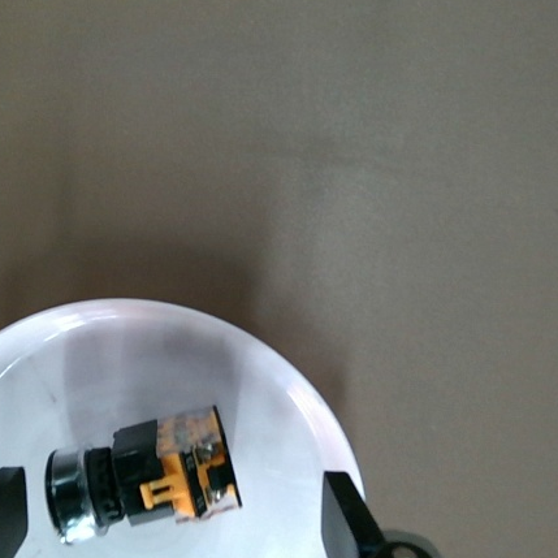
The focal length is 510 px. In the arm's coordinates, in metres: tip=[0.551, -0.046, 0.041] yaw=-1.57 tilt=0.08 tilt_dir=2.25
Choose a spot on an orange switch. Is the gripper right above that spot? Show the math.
Orange switch: at (141, 475)
Spot straight below the gripper: (181, 475)
Error right in the picture ≈ -0.014 m
Error up in the picture ≈ 0.000 m
Picture right, in the arm's axes = (cos(yaw), sin(yaw)) = (cos(-1.57), sin(-1.57)) = (0.001, -1.000)
Picture up, in the arm's axes = (-sin(yaw), cos(yaw)) = (1.000, 0.001)
Move = error right × picture right + error up × picture up = -0.014 × (0.001, -1.000) + 0.000 × (1.000, 0.001) = (0.000, 0.014) m
Goal = tip + move = (0.551, -0.046) + (0.000, 0.014) = (0.551, -0.032) m
Distance to move = √(0.000² + 0.014²) = 0.014 m
Lined up (within 0.02 m)? 0.014 < 0.02, so yes
